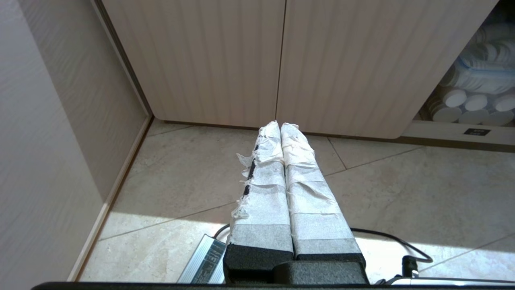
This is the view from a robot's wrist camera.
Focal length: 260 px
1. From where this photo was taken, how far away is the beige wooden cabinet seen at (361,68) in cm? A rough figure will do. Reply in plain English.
Somewhere near 68 cm.
